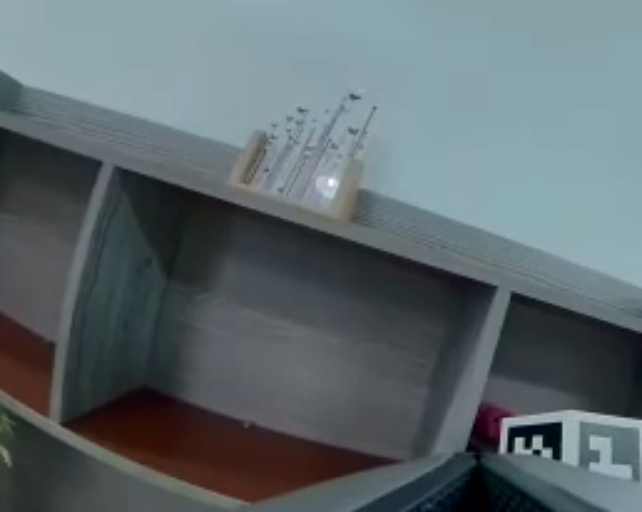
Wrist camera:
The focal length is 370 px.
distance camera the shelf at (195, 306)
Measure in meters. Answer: I'd say 0.41 meters.
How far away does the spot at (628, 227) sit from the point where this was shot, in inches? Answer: 14 inches or so.
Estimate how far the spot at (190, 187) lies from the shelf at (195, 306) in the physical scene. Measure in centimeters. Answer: Best guess: 17 centimeters.
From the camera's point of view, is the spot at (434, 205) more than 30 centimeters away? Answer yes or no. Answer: Yes
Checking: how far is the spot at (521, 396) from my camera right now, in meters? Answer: Close to 0.36 meters.
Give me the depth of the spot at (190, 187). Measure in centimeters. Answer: The camera is 29 centimeters from the spot at (190, 187).
